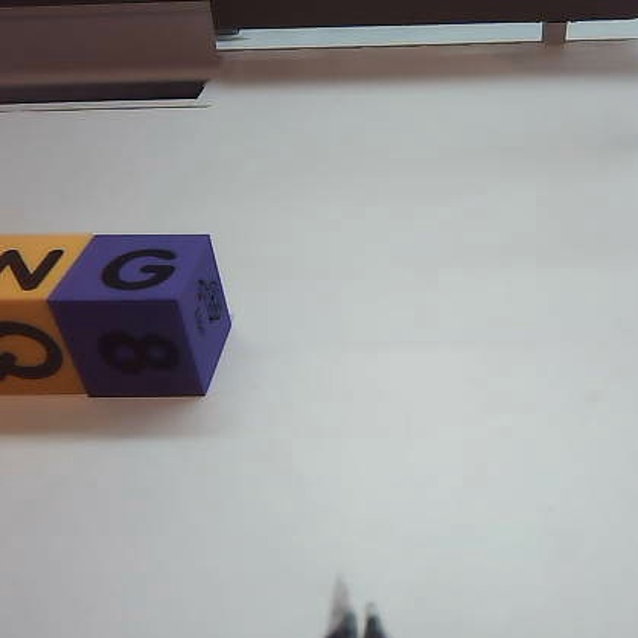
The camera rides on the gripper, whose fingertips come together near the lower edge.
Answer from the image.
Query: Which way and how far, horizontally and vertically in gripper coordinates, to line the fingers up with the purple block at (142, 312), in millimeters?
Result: left: 104 millimeters, down: 43 millimeters
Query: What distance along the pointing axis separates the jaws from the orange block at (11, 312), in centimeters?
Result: approx. 17.7 centimeters
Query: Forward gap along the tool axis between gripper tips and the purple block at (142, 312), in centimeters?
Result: approx. 17.7 centimeters
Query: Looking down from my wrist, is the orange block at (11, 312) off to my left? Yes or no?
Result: yes
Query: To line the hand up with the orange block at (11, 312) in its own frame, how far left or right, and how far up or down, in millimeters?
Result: left: 156 millimeters, down: 44 millimeters
